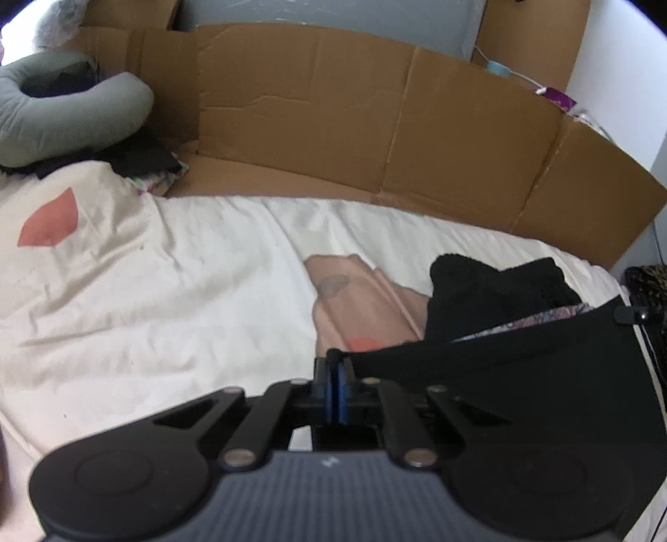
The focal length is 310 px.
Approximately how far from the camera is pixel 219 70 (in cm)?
35.8

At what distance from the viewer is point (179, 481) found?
0.147 ft

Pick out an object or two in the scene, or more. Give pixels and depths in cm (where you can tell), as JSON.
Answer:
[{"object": "brown cardboard sheet", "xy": [375, 125], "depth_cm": 37.2}, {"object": "crumpled black garment", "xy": [492, 292], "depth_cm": 26.0}, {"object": "pink cloth", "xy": [359, 300], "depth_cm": 22.4}, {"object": "cream bedsheet", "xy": [167, 292]}, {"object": "grey ring pillow", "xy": [63, 121]}]

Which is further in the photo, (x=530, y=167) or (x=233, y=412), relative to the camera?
(x=530, y=167)

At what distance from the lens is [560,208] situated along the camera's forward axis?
0.389 meters

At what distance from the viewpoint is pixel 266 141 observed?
0.420 metres

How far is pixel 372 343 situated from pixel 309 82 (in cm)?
35.0

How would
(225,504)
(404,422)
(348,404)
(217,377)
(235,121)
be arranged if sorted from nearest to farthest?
(225,504) < (404,422) < (348,404) < (217,377) < (235,121)

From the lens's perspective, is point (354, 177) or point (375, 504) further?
point (354, 177)

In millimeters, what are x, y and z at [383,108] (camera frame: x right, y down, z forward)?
(64, -238, 355)

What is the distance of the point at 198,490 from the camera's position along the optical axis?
44mm

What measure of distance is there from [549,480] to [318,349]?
0.505ft

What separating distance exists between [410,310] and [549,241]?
375 millimetres

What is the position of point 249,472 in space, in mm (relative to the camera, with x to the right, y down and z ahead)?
(-17, 36, 51)

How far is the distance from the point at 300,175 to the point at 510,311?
13.43 inches

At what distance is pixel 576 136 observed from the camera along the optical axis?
1.030ft

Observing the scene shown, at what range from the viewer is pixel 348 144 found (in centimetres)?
39.7

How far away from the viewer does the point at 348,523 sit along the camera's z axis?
0.130 ft
